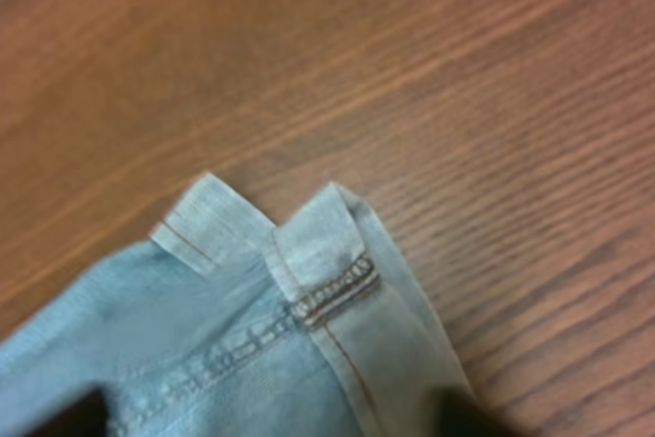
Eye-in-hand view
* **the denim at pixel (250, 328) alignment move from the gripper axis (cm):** left 0.9, down 3.1
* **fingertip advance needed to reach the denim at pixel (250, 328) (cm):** 7.2
